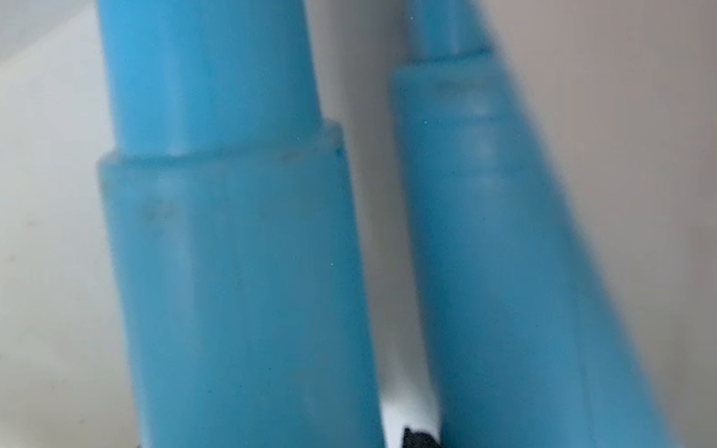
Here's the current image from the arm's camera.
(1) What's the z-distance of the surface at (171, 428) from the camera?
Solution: approximately 0.077 m
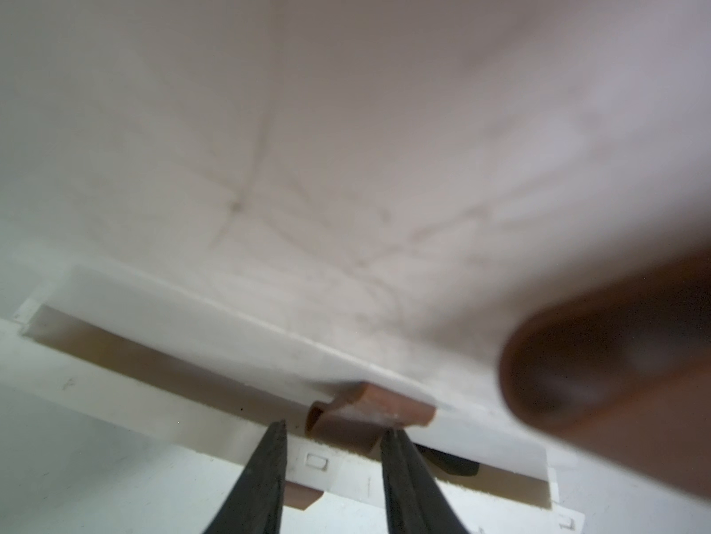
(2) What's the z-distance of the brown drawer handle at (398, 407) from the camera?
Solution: approximately 0.086 m
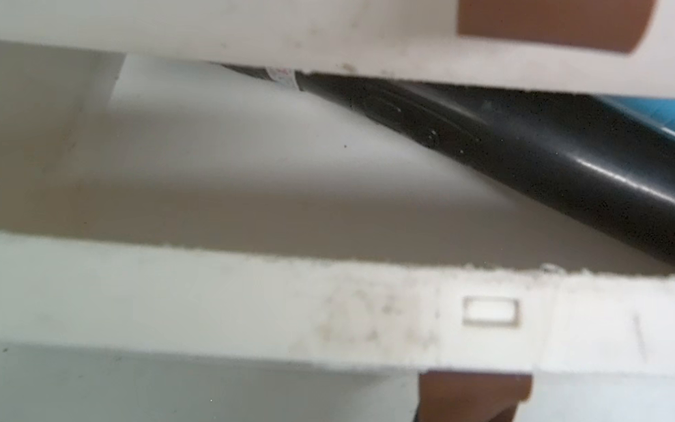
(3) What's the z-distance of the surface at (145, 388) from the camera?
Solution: approximately 0.149 m
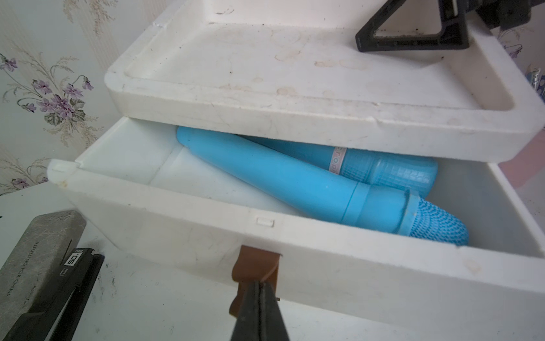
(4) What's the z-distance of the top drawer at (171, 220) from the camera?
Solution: approximately 0.111 m
